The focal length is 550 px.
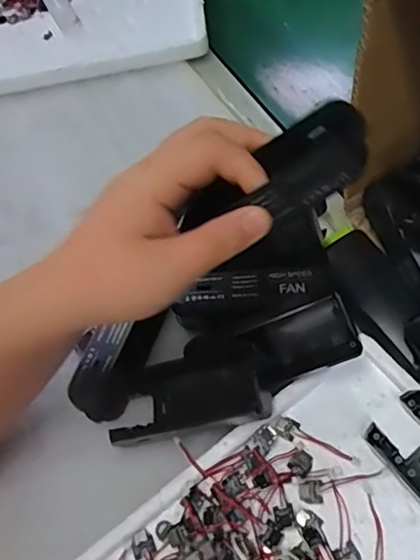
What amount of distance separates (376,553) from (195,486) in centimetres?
10.6

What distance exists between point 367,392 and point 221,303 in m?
0.109

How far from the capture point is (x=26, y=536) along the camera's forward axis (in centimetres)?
37.3

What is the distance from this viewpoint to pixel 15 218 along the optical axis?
49.6cm

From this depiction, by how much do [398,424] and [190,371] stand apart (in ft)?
0.441

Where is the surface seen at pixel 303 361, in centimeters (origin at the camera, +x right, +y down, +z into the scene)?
(6.2, 5.3, 36.4)

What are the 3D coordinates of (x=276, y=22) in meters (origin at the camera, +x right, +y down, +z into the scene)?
(0.152, -0.591, 1.218)

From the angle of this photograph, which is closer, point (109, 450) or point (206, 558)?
point (206, 558)

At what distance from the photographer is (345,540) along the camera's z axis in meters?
0.312

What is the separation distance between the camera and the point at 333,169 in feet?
0.790

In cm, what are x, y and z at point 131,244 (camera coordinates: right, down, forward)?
(-3.4, -1.7, 24.6)

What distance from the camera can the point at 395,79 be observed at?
32.4cm

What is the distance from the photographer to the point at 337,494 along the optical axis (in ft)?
1.057

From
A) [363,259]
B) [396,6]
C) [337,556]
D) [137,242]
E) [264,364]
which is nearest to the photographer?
[137,242]

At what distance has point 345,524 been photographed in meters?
0.316

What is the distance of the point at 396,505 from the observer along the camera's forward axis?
31.7 centimetres

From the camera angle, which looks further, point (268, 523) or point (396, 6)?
point (268, 523)

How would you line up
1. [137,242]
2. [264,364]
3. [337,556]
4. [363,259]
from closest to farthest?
[137,242] → [337,556] → [264,364] → [363,259]

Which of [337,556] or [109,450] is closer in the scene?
[337,556]

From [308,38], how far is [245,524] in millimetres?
1131

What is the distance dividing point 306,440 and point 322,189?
0.168 metres

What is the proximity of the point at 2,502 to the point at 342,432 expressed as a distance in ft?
0.741

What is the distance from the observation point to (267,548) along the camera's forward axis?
31.3 cm
